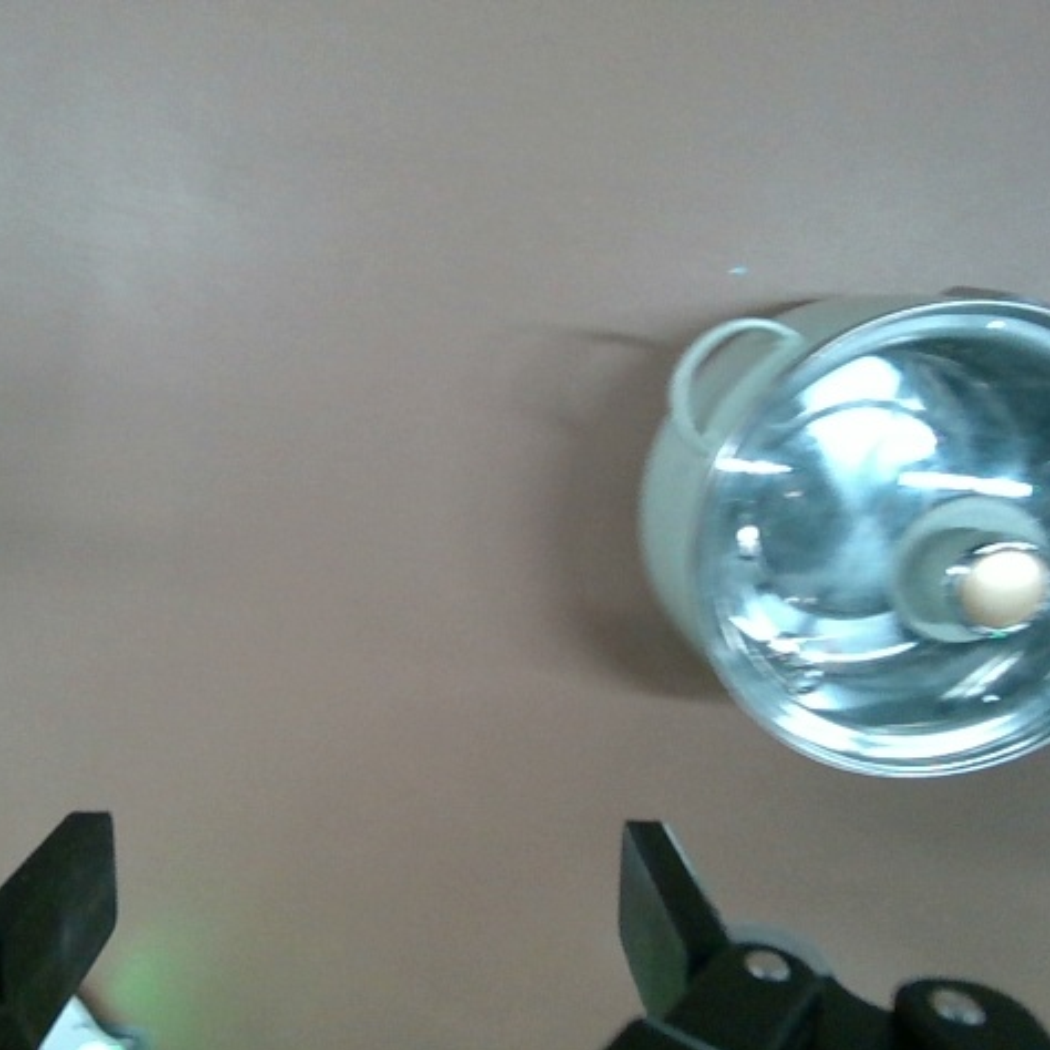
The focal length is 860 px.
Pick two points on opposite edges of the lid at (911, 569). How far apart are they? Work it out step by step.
Physical span ≈ 24.0 cm
Edge pixels: (911, 309), (911, 774)
Span in pixels = 774 − 309 = 465 px
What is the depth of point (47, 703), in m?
0.61
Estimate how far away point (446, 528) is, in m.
0.57
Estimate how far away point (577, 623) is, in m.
0.58
